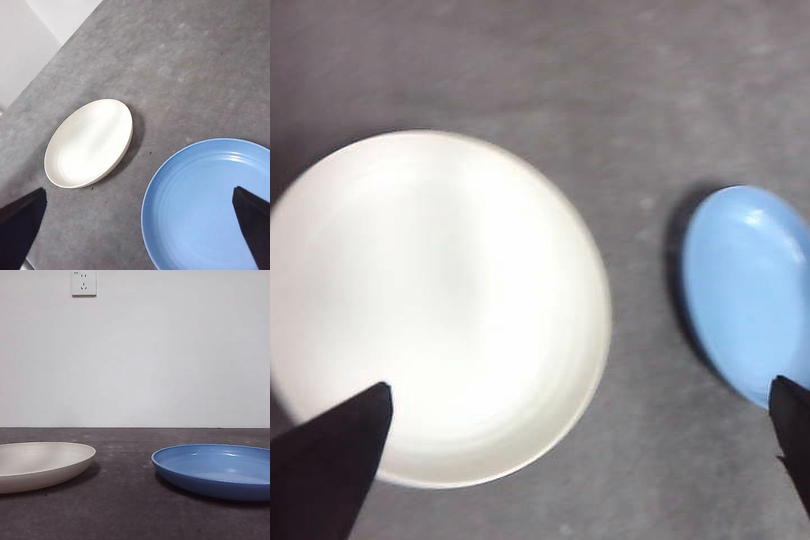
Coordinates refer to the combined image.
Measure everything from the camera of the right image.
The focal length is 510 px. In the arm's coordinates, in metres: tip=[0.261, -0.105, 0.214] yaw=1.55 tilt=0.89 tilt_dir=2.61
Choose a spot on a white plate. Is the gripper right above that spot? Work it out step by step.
White plate: pixel (430, 305)
Going straight down, the gripper lands at: (401, 441)
Offset right in the image ≈ 0.006 m
Offset up in the image ≈ 0.077 m
Image right, in the arm's axes = (cos(yaw), sin(yaw)) = (cos(1.55), sin(1.55)) = (0.021, 1.000)
Image up, in the arm's axes = (-sin(yaw), cos(yaw)) = (-1.000, 0.021)
Move = offset right · image right + offset up · image up = 0.006 · (0.021, 1.000) + 0.077 · (-1.000, 0.021) = (-0.077, 0.008) m
Target = tip + move = (0.261, -0.105) + (-0.077, 0.008) = (0.184, -0.097) m
Length of the move = √((-0.077)² + 0.008²) = 0.077 m
Lined up (within 0.02 m)? 0.077 ≥ 0.02, so no
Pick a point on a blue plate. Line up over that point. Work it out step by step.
Blue plate: pixel (763, 290)
Going straight down, the gripper lands at: (401, 441)
Offset right in the image ≈ 0.301 m
Offset up in the image ≈ 0.139 m
Image right, in the arm's axes = (cos(yaw), sin(yaw)) = (cos(1.55), sin(1.55)) = (0.021, 1.000)
Image up, in the arm's axes = (-sin(yaw), cos(yaw)) = (-1.000, 0.021)
Move = offset right · image right + offset up · image up = 0.301 · (0.021, 1.000) + 0.139 · (-1.000, 0.021) = (-0.133, 0.304) m
Target = tip + move = (0.261, -0.105) + (-0.133, 0.304) = (0.128, 0.199) m
Length of the move = √((-0.133)² + 0.304²) = 0.332 m
Already lined up (within 0.02 m)? 0.332 ≥ 0.02, so no
